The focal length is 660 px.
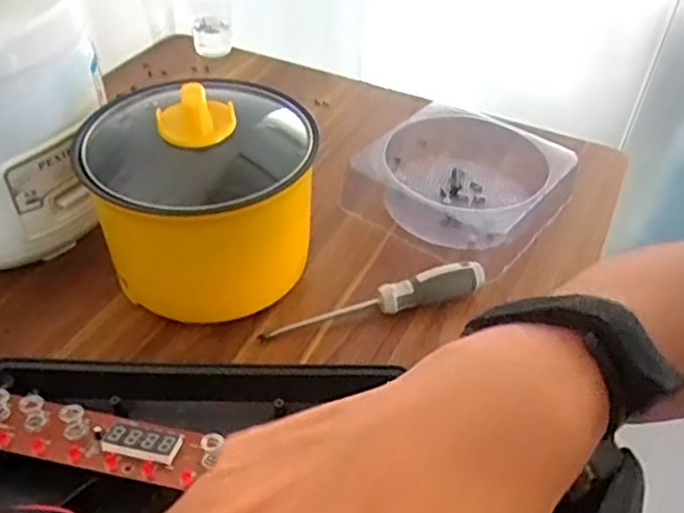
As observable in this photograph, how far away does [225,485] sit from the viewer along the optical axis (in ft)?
0.563

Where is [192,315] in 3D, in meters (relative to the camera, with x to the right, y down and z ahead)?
(-0.115, 0.045, 0.505)

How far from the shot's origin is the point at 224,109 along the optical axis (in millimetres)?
480

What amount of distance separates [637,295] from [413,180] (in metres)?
0.336

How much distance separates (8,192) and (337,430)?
0.400m

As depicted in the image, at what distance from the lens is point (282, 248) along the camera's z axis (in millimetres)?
519

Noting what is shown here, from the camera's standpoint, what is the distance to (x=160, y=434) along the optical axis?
0.371 m

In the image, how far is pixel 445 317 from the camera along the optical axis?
51.3cm

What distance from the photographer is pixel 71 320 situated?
513mm

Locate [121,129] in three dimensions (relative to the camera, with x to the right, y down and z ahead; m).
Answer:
(-0.179, -0.103, 0.532)

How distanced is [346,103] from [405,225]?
0.811 ft

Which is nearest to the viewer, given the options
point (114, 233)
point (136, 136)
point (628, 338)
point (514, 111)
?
point (628, 338)

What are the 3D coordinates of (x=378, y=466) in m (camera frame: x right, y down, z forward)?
(0.009, 0.052, 0.163)

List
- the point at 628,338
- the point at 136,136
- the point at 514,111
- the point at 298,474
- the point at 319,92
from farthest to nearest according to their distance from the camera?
the point at 514,111
the point at 319,92
the point at 136,136
the point at 628,338
the point at 298,474

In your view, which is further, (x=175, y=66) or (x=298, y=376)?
(x=175, y=66)

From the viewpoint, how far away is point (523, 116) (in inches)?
91.53

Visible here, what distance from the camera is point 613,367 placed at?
0.627 ft

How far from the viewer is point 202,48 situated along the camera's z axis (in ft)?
2.865

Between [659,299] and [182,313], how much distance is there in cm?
33.1

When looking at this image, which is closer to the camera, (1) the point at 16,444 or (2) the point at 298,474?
(2) the point at 298,474

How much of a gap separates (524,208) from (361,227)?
0.145 meters

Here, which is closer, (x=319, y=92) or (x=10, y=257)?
(x=10, y=257)

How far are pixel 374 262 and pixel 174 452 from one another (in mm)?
255
